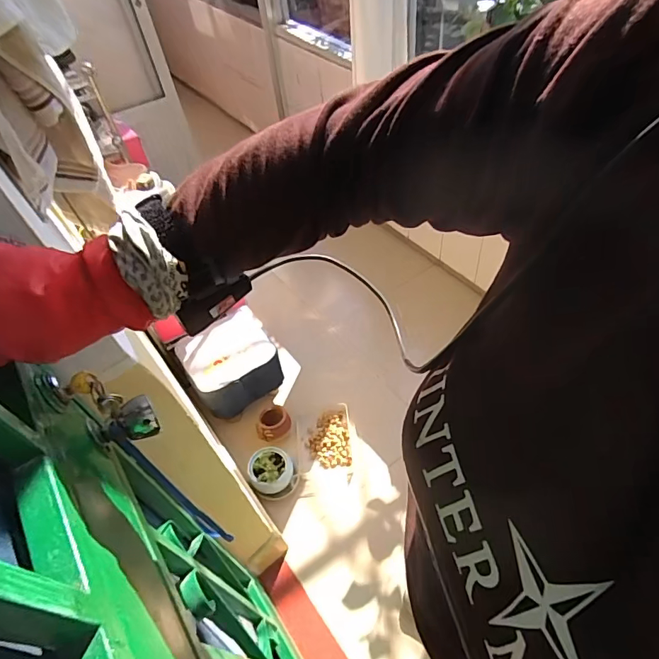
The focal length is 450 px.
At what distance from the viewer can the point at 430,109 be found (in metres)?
0.256

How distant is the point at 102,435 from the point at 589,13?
50.4cm

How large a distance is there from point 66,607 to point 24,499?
0.105 meters

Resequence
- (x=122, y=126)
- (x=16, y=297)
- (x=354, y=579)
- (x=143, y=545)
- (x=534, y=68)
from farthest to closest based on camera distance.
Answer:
(x=122, y=126) > (x=354, y=579) > (x=143, y=545) > (x=16, y=297) > (x=534, y=68)

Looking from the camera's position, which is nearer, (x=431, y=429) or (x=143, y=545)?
(x=431, y=429)

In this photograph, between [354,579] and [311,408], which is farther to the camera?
[311,408]

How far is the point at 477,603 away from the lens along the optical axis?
0.657 ft

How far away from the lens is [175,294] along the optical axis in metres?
0.346

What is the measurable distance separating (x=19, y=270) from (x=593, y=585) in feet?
1.268

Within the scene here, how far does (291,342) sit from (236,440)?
0.422m

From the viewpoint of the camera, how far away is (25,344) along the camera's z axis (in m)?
0.333

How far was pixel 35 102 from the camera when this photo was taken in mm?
577

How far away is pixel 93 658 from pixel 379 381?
1.357 meters

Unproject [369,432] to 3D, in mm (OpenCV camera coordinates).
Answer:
(135, 336, 1418)

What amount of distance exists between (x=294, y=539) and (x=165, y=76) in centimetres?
198.9

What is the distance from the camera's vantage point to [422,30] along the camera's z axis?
7.681ft

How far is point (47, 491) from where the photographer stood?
11.90 inches

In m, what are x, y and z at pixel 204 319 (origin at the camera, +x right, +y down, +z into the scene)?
(-0.107, -0.007, 0.402)

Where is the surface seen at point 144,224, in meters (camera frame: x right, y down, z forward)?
(-0.129, -0.072, 0.334)

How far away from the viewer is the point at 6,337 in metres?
0.326

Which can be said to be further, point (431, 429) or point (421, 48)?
point (421, 48)

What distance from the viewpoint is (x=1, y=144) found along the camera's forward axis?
0.517 meters

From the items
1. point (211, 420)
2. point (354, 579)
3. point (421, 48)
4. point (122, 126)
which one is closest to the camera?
point (354, 579)
